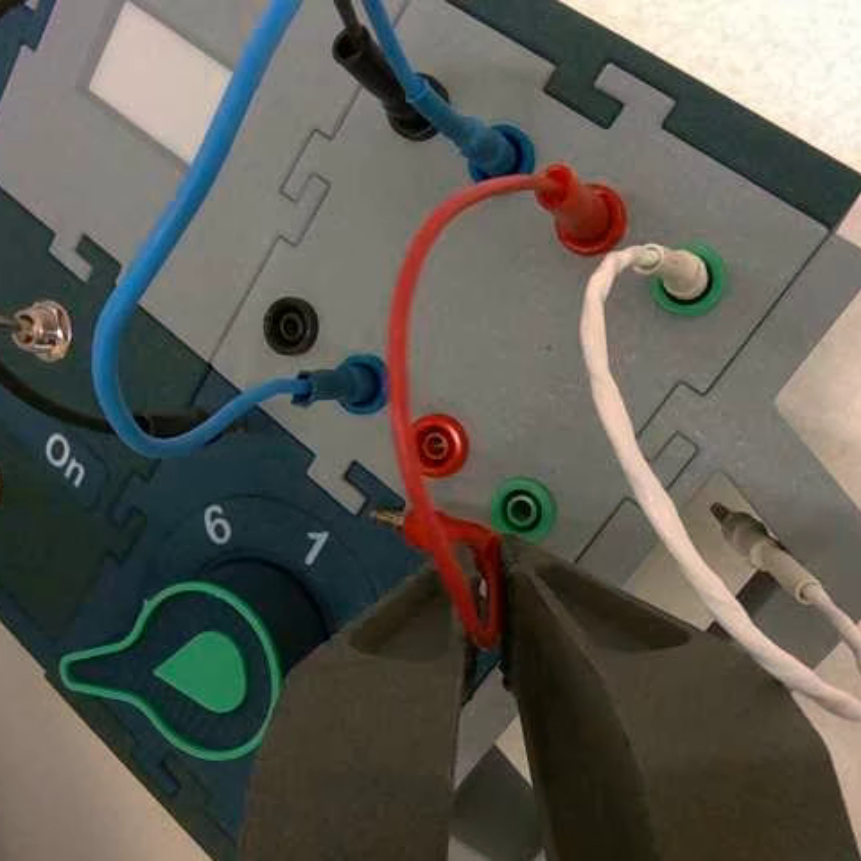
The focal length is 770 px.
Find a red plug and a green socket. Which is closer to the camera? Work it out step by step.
Red plug: pixel (578, 205), depth ≈ 13.1 cm
Green socket: pixel (519, 508), depth ≈ 16.3 cm
Depths: 13.1 < 16.3
Closer: red plug
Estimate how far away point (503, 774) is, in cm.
18.9
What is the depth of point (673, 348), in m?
0.15
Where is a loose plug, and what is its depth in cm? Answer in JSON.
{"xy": [766, 546], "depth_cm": 14.5}
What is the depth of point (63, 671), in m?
0.19
